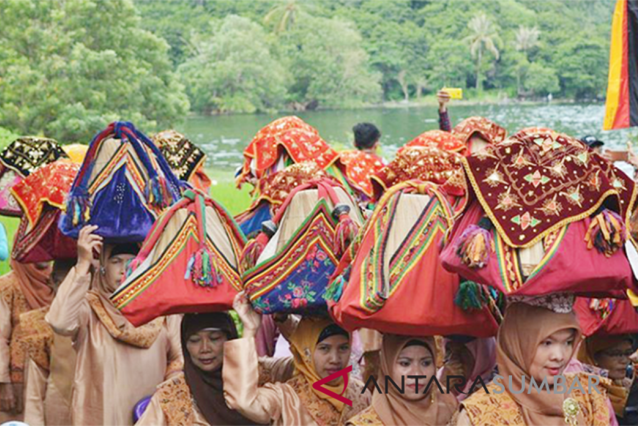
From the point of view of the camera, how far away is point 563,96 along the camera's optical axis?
218ft

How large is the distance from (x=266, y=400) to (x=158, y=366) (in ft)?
6.81

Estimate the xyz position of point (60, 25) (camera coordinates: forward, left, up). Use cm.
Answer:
(3413, 443, 321)

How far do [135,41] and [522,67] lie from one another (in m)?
38.9

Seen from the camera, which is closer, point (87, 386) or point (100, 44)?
point (87, 386)

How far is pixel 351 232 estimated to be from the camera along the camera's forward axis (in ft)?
25.1

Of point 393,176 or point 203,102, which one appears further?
point 203,102

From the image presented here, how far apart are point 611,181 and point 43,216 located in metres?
4.53

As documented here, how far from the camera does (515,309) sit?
6.47 metres

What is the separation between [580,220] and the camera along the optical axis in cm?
618

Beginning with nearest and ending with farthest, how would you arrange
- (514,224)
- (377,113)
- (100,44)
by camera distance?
(514,224), (100,44), (377,113)

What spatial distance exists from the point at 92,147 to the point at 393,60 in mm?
69705

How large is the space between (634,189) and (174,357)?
3.77 metres

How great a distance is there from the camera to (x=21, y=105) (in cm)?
3320

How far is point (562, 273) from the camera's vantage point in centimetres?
602

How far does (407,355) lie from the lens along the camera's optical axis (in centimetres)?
719

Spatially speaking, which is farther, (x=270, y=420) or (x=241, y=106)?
(x=241, y=106)

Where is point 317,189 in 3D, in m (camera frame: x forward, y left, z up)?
(8.24, 0.01, 0.10)

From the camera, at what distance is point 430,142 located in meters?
12.2

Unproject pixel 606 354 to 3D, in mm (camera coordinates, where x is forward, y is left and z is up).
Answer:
(9030, -1303, -642)

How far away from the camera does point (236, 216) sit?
11.5 metres

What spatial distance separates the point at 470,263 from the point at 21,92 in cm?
2690

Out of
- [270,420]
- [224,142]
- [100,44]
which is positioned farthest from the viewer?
[224,142]
